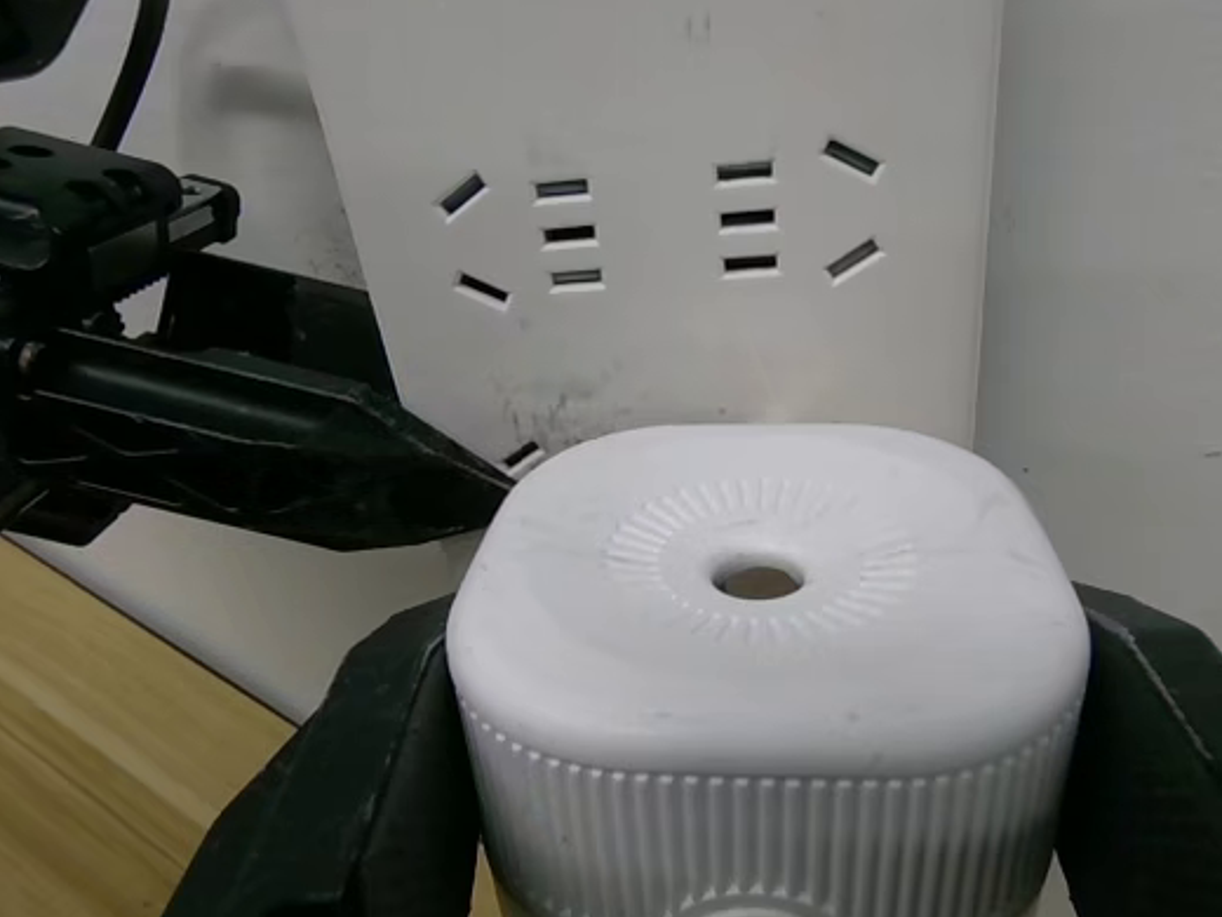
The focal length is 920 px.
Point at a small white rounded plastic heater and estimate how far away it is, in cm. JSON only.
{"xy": [769, 666], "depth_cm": 7.2}
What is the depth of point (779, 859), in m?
0.07
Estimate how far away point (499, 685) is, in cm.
7.2
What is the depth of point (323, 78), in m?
0.11
